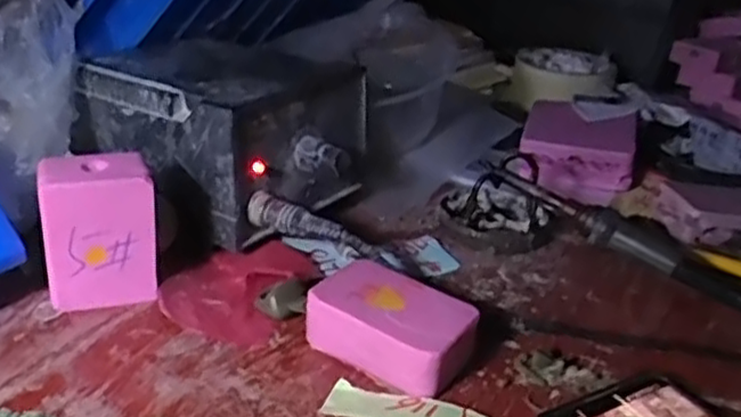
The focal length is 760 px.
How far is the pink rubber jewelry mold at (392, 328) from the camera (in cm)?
35.1
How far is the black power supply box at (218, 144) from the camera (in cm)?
45.1
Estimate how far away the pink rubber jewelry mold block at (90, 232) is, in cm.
36.3
